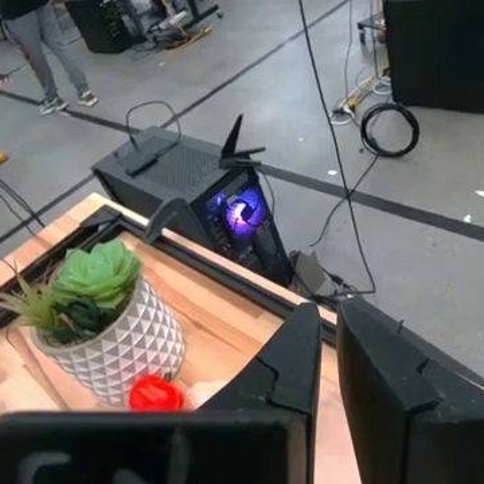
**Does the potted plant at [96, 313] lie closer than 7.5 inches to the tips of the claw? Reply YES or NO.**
NO

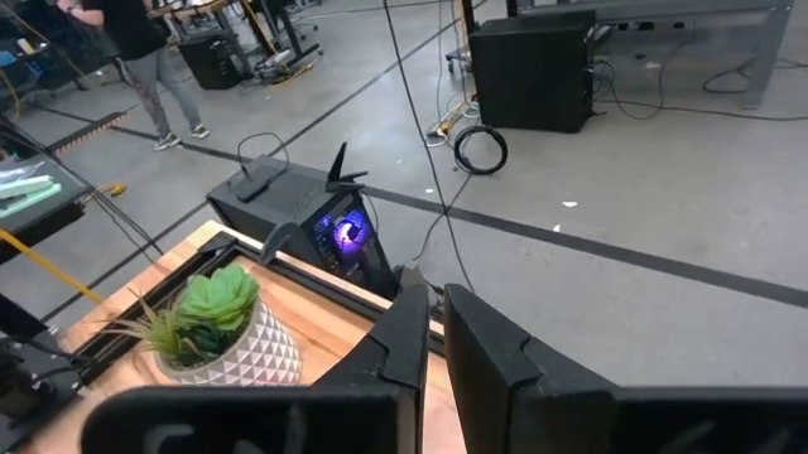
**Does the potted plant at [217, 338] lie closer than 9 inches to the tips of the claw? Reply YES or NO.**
NO

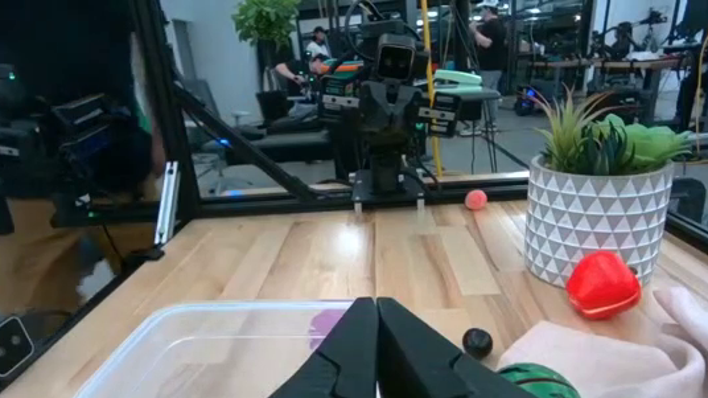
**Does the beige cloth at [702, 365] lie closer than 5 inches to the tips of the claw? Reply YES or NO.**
NO

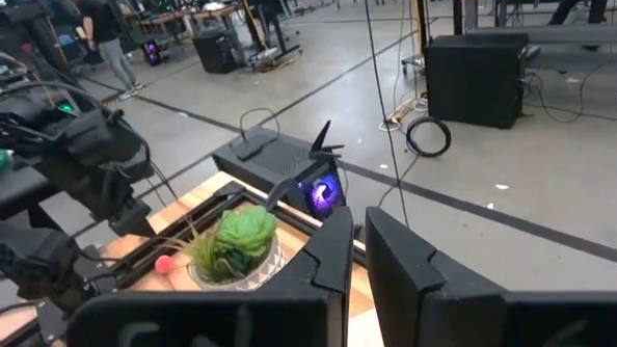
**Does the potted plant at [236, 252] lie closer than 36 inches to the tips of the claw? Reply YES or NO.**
YES

